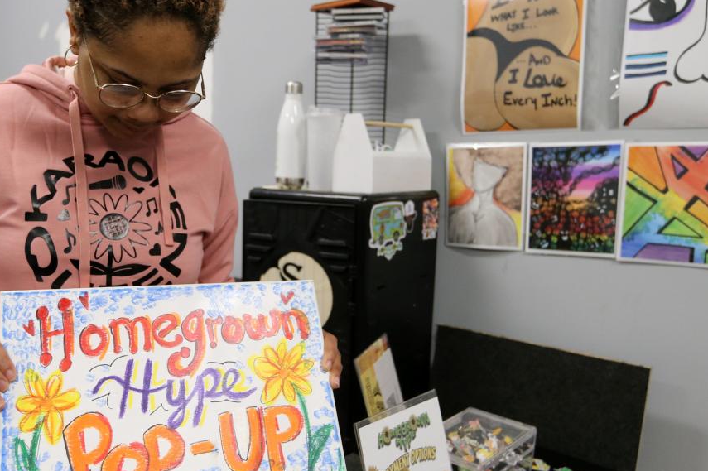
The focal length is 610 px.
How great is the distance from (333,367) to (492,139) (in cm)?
88

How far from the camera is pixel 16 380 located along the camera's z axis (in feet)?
2.34

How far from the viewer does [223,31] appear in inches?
79.4

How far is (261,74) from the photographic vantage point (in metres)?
1.94

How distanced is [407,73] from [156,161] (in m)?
0.93

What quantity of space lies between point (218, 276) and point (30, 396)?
1.22 ft

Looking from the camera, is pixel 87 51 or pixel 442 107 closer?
pixel 87 51

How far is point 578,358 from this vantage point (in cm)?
143

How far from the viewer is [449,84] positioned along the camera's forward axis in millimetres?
1591

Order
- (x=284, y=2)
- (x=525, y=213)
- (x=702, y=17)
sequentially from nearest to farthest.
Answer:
(x=702, y=17), (x=525, y=213), (x=284, y=2)

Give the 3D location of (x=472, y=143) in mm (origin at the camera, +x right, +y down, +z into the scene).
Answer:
(294, -230, 1563)

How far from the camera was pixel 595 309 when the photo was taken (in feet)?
4.76

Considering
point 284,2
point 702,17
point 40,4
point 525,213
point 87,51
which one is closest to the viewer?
point 87,51

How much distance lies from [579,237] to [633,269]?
0.43 feet

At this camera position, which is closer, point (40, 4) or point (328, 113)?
point (328, 113)

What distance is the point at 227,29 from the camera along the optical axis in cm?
201

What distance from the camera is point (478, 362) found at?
1.57m

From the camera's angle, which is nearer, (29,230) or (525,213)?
(29,230)

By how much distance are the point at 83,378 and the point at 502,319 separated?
1096 millimetres

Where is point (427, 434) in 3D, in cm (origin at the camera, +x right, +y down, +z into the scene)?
(12, 32, 99)

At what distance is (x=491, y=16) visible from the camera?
59.1 inches

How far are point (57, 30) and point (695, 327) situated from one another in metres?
2.56

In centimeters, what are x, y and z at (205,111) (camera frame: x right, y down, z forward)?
(-52, -43, 209)
